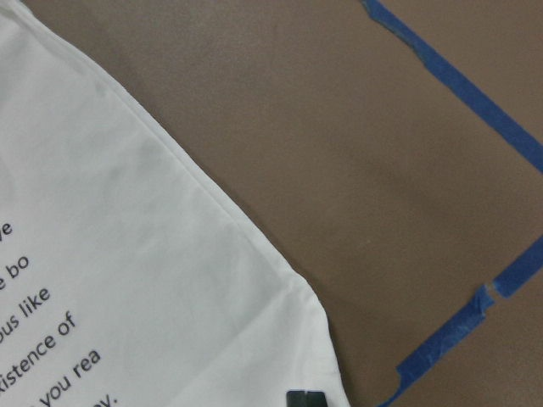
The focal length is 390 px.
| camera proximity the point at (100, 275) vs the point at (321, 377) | The point at (321, 377). |
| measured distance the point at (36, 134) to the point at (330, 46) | 175 millimetres. |
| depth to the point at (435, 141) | 193 millimetres. |
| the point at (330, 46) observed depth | 209 millimetres. |
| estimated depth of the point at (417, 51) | 202 millimetres. |
